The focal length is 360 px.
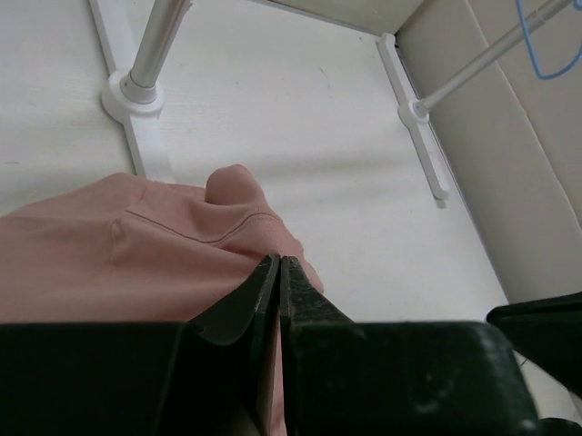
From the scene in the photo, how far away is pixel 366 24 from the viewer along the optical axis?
0.75 metres

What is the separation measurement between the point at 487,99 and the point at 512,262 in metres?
0.33

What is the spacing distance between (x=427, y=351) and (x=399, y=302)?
50.7 centimetres

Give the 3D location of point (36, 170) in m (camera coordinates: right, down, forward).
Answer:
(-0.227, -0.047, 0.311)

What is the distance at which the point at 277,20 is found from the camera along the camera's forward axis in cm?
58.4

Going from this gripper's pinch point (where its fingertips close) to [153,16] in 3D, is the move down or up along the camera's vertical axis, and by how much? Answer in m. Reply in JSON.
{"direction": "up", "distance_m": 0.185}

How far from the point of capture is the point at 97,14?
38.4 centimetres

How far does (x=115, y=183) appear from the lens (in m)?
0.28

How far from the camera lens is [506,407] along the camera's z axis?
0.101 feet

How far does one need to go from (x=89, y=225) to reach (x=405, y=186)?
0.50m

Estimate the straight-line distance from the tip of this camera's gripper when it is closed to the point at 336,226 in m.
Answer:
0.35

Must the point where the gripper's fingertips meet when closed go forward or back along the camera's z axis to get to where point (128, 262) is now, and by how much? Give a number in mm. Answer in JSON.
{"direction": "forward", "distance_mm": 101}

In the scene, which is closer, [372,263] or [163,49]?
[163,49]

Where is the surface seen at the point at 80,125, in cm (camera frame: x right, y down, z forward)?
(-20.9, -9.5, 34.6)

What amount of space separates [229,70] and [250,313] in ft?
1.53

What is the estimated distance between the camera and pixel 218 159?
423mm

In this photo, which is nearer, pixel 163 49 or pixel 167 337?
pixel 167 337

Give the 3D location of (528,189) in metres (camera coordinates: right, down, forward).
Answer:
(0.447, -0.064, 0.669)

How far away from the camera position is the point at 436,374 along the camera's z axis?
0.03 meters

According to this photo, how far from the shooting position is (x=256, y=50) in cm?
52.9

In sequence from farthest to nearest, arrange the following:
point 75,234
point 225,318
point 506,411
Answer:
point 75,234
point 225,318
point 506,411

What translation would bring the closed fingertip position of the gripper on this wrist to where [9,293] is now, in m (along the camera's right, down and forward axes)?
(-0.183, 0.031, 0.084)

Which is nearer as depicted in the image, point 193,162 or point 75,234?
point 75,234

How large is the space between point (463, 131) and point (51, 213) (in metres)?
0.75

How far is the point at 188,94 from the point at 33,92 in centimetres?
15.8

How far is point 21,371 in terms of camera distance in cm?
3.2

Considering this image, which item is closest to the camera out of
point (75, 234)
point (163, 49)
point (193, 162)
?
point (75, 234)
